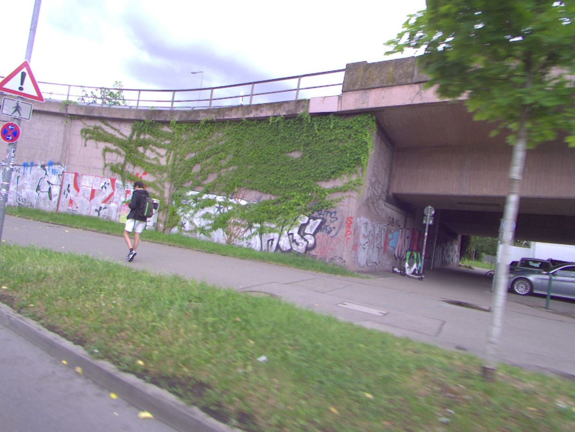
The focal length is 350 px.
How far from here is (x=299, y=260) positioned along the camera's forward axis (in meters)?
12.9

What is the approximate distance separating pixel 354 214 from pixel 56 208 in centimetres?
1585

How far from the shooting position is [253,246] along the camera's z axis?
14734 mm

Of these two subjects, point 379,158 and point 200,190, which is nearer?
point 379,158

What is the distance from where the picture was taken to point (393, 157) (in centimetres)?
1516

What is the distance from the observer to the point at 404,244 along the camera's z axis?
59.8 ft

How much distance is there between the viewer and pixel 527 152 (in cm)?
321

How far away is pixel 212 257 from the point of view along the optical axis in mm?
11640

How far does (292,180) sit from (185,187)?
5717 mm

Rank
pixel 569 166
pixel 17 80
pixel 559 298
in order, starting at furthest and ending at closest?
1. pixel 559 298
2. pixel 569 166
3. pixel 17 80

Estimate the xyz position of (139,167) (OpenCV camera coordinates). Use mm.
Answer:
(-7345, -2298, 18183)

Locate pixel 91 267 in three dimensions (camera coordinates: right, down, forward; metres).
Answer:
(-3.66, 0.93, 6.87)

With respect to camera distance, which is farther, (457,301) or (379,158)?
(379,158)

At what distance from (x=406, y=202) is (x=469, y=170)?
419 cm

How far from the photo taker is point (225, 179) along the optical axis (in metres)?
15.8

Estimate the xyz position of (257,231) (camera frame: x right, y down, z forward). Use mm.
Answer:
(-1224, 614, 14706)

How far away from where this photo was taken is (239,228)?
49.8 ft

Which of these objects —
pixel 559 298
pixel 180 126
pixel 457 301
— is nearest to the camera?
pixel 457 301

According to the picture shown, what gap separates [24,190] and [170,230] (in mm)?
8898

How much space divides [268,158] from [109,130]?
31.0ft

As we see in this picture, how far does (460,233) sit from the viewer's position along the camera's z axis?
33.5 m

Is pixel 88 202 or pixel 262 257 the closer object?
pixel 262 257

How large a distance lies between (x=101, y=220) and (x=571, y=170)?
19.7 meters
